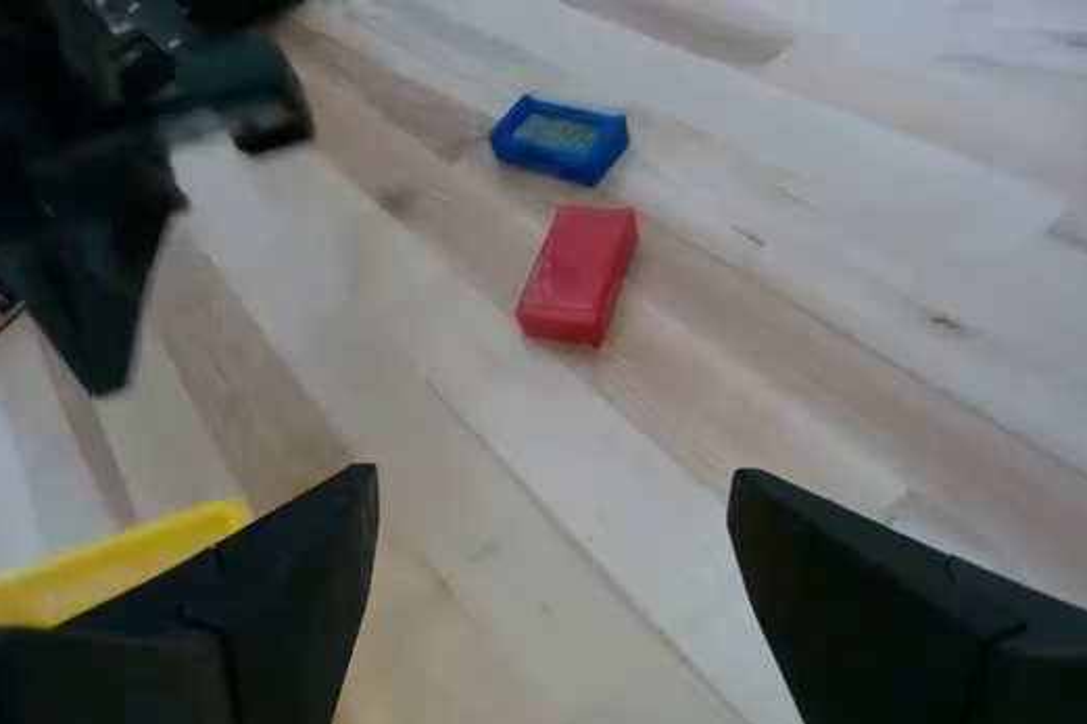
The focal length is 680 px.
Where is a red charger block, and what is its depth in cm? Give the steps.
Location: (564, 309)
Endpoints: (539, 259), (618, 285)
Span in the image = sqrt((618 - 539)^2 + (285 - 259)^2) = 83 px
True span: about 3.5 cm
Depth = focal length * true span / span in the image = 680 * 3.5 / 83 = 28.7 cm
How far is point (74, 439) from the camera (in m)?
0.335
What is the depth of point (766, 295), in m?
0.264
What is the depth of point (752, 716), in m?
0.191
